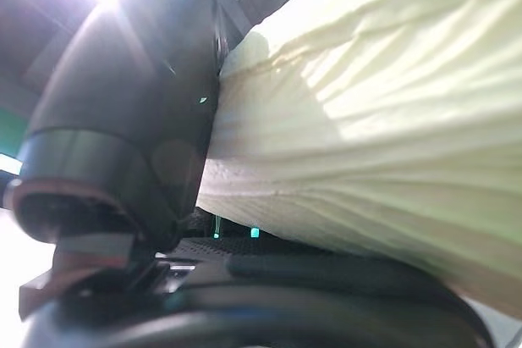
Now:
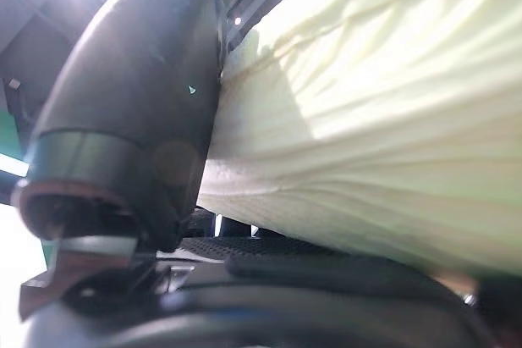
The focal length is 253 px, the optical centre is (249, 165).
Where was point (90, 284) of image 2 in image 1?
on the gripper
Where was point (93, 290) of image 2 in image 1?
on the gripper
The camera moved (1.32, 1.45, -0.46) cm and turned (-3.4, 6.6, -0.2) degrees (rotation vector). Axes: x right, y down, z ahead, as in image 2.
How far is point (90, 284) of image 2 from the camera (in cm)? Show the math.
Match in image 1: it moves with the camera, so can't triangulate
Depth by eye ≈ 4.7 cm
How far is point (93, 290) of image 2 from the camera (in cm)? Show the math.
Match in image 1: it moves with the camera, so can't triangulate
Depth by eye ≈ 4.7 cm
